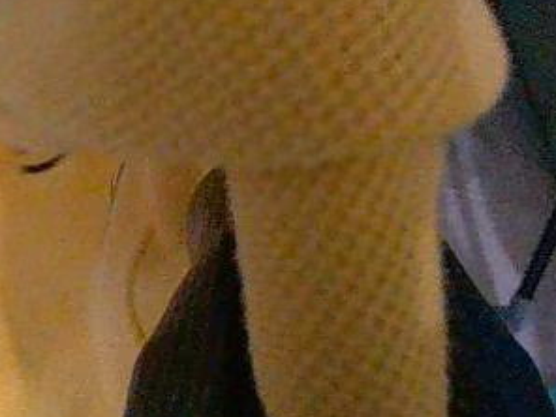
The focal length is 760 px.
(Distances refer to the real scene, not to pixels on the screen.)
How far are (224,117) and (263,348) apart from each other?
0.018 meters

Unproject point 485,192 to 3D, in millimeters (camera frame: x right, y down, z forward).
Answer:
(275, -22, 1034)

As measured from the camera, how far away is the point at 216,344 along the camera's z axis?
6.6 centimetres

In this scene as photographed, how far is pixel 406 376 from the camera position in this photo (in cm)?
5.8

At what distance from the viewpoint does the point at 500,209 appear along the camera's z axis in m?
1.021

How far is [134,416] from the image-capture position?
0.066m

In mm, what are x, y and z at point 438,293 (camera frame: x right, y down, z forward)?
(12, 7, 60)

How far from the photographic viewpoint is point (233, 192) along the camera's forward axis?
0.058m

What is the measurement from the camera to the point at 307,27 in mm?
53

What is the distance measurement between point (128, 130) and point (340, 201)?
0.017 metres

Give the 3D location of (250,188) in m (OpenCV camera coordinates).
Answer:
(-0.002, -0.002, 0.057)

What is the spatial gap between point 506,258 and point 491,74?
95.0cm

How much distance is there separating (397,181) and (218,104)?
1.4 centimetres

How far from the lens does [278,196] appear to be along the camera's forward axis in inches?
2.20

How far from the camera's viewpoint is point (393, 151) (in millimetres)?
55

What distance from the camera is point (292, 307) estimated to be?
0.185ft

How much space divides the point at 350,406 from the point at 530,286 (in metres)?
0.870
